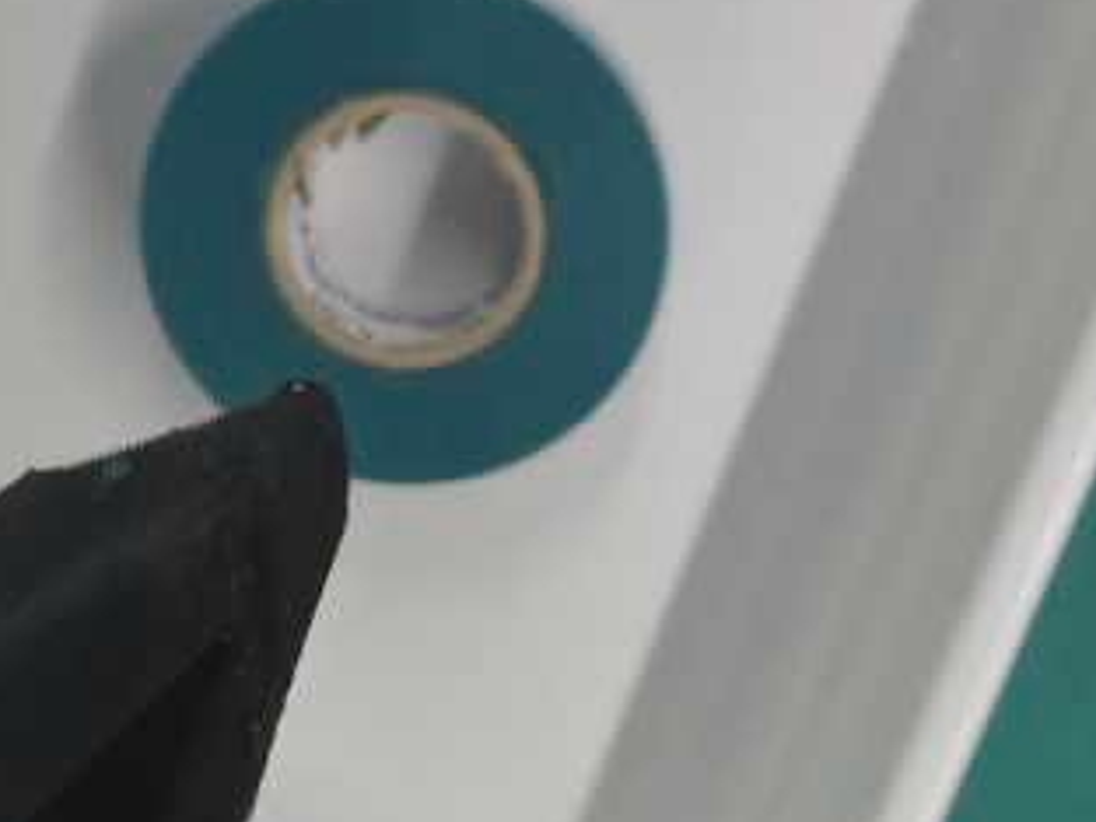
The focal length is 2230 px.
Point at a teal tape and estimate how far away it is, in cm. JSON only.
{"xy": [579, 250], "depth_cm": 29.8}
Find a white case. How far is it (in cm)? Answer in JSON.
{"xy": [1045, 404], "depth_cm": 29.2}
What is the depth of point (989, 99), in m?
0.31
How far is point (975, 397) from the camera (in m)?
0.31
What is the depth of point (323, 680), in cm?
32.8
